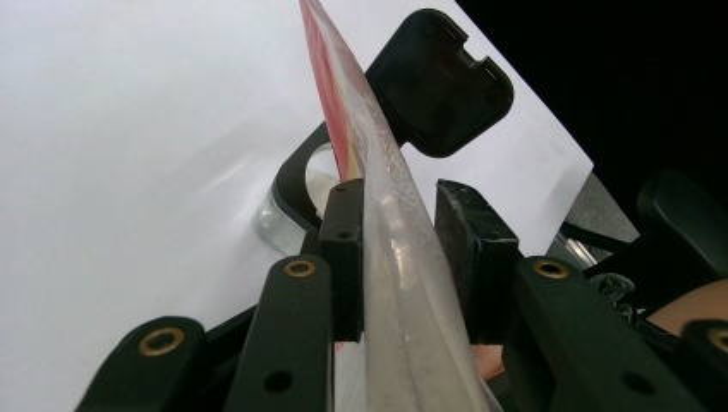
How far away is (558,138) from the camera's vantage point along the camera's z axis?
1.494 feet

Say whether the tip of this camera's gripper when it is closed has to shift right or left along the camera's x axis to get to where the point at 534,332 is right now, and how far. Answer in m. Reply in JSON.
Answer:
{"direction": "right", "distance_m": 0.020}

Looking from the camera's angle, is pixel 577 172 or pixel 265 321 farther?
pixel 577 172

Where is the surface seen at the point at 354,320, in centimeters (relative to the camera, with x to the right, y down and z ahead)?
(-0.2, 2.5, 8.2)

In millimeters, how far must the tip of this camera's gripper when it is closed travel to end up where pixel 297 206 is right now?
102

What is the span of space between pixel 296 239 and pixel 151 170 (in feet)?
0.355

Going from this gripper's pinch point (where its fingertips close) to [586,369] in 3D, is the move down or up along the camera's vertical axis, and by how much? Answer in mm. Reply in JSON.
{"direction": "down", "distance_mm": 16}

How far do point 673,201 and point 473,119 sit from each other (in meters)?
0.289

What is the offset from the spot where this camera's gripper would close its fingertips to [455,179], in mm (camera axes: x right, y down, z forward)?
(81, -32, 253)

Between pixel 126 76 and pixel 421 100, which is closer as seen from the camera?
pixel 421 100

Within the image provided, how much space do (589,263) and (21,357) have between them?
1538mm

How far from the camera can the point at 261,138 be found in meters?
0.294

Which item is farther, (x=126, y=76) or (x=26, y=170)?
(x=126, y=76)

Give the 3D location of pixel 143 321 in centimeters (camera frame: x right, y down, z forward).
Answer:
(-13.3, 7.1, 22.4)

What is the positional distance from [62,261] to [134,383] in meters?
0.218

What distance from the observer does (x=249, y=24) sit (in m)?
0.319

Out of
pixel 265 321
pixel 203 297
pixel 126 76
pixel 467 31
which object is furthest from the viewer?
pixel 467 31

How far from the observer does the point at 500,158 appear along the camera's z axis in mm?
401

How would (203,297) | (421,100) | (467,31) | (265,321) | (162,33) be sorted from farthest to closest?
(467,31)
(162,33)
(203,297)
(421,100)
(265,321)

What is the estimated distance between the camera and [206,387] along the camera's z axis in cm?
6.1

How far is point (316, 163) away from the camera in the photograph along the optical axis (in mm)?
218

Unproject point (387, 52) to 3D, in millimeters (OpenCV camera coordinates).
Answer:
(14, -84, 203)

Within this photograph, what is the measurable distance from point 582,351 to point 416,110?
180 millimetres

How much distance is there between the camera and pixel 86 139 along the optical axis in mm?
240

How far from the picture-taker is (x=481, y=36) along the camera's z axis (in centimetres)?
45.0

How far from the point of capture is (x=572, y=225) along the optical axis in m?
1.352

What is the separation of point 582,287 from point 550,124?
446mm
